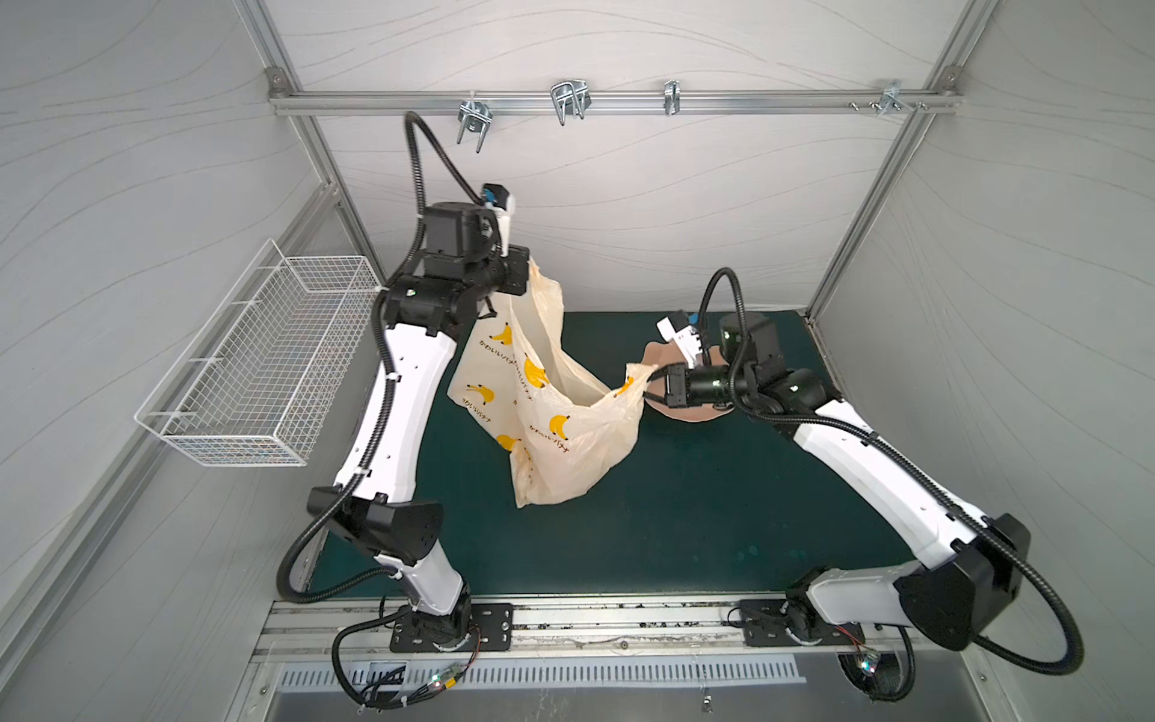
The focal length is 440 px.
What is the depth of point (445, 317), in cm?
47.0
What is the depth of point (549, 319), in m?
0.774
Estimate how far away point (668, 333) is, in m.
0.677
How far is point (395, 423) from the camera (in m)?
0.447
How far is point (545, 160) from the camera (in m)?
0.932
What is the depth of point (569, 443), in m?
0.726
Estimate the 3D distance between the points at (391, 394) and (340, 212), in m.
0.753
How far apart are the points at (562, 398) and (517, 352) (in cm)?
10.5
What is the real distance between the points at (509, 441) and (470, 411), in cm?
10.4
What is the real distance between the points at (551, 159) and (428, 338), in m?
0.617
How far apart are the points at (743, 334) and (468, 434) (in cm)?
59.9
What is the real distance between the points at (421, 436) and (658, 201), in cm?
75.1
